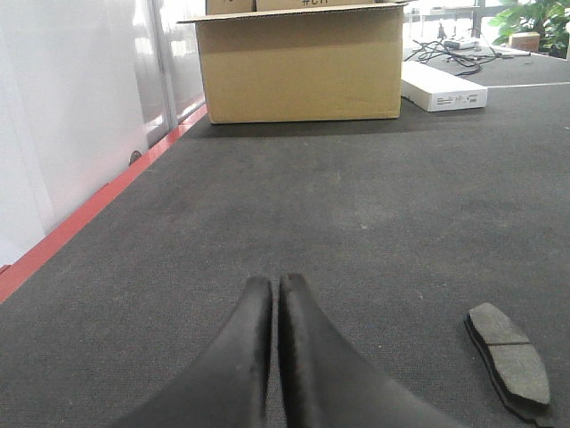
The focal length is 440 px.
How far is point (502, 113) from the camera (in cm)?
100.8
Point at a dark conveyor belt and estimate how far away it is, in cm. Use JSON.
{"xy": [414, 218], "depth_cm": 54.7}
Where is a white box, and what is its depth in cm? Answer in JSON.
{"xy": [434, 89], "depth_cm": 108.0}
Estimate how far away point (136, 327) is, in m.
0.394
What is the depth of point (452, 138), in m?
0.848
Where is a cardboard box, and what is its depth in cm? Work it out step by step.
Pixel: (321, 62)
Endpoints: (202, 73), (401, 59)
Size in pixels = √((401 − 202)² + (73 − 59)²) = 199 px
Real size ≈ 45.2 cm
Distance from the camera = focal length × real size / size in pixels = 440 × 45.2 / 199 = 99.9 cm
